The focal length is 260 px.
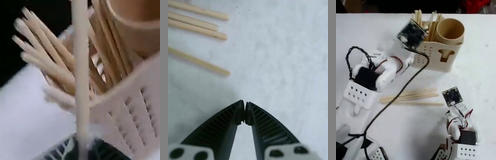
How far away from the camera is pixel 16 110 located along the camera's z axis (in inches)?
16.79

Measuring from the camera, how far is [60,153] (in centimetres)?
11.4

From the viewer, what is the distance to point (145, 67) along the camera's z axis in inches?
7.52

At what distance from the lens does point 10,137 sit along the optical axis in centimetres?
40.1

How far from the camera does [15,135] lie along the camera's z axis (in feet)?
1.311

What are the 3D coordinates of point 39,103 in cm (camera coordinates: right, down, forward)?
(-6.2, 3.6, 41.5)

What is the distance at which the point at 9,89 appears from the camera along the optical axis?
45.5 centimetres

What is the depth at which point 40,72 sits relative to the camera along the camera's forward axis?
1.469 ft

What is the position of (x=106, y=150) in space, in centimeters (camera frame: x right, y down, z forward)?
(1.2, 3.2, 11.6)

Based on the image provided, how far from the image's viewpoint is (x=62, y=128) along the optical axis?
0.371 metres

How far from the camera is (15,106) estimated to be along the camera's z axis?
432mm

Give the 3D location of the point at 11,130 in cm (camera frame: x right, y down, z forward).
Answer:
(-10.4, 7.7, 40.7)
